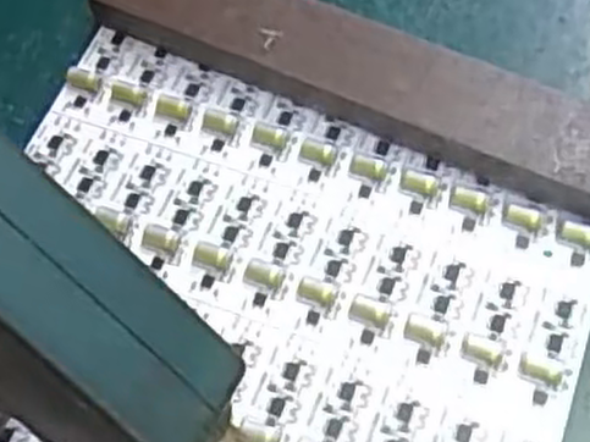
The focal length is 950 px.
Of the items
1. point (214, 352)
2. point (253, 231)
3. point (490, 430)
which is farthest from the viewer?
point (253, 231)

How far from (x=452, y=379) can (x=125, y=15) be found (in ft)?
0.564

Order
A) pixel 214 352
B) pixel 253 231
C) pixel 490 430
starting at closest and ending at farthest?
pixel 214 352
pixel 490 430
pixel 253 231

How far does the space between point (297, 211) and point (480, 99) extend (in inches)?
2.79

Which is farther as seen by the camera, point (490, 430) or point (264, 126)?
point (264, 126)

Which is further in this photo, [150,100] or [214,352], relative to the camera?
[150,100]

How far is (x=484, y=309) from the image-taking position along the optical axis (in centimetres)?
29.4

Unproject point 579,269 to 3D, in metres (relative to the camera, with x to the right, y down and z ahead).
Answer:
(0.089, 0.015, 0.296)

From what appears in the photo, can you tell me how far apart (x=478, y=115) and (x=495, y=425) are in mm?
97

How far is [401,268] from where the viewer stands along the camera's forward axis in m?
0.303

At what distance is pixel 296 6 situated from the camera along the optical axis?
33.6cm

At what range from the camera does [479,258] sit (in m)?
0.301

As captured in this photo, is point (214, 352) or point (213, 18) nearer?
point (214, 352)

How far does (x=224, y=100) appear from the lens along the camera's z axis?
0.337 meters

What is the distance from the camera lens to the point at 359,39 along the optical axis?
32.3cm

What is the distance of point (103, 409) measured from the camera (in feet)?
0.558

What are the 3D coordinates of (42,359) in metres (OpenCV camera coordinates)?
(-0.042, 0.023, 0.167)

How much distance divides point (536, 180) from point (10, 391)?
17.8cm

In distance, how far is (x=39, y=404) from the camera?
0.594 feet

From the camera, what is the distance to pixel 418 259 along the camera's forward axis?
11.93 inches

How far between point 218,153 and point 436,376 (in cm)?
10.6

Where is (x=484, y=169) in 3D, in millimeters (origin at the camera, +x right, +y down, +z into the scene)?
(61, -17, 305)
